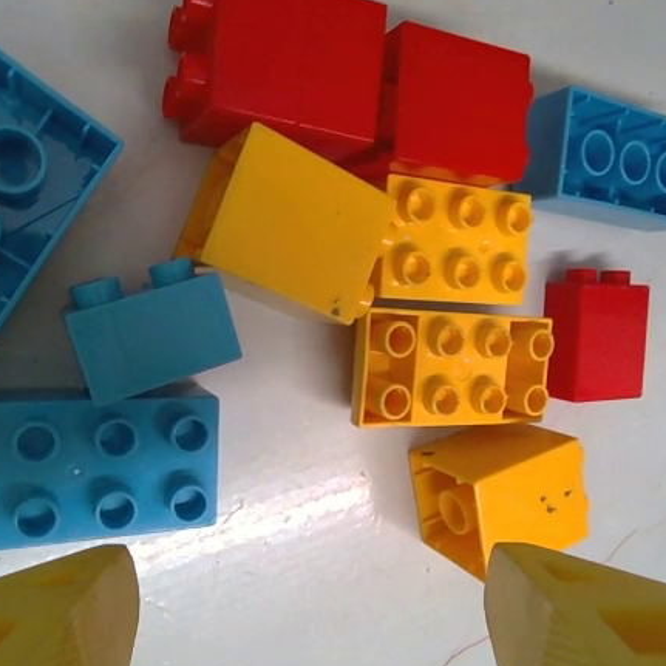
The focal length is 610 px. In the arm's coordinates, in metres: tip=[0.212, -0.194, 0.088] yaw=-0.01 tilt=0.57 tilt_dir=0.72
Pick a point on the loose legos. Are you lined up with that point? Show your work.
Loose legos: at (447, 366)
Spot straight below the gripper: (212, 484)
Offset right in the picture ≈ 0.067 m
Offset up in the picture ≈ 0.024 m
Picture right, in the arm's axes = (cos(yaw), sin(yaw)) = (cos(-0.01), sin(-0.01)) = (1.000, -0.010)
Picture up, in the arm's axes = (-sin(yaw), cos(yaw)) = (0.010, 1.000)
Move = offset right × picture right + offset up × picture up = 0.067 × (1.000, -0.010) + 0.024 × (0.010, 1.000) = (0.067, 0.023) m
Target = tip + move = (0.212, -0.194) + (0.067, 0.023) = (0.279, -0.171) m
Distance to move = √(0.067² + 0.023²) = 0.071 m
Lined up (within 0.02 m)? 0.071 ≥ 0.02, so no
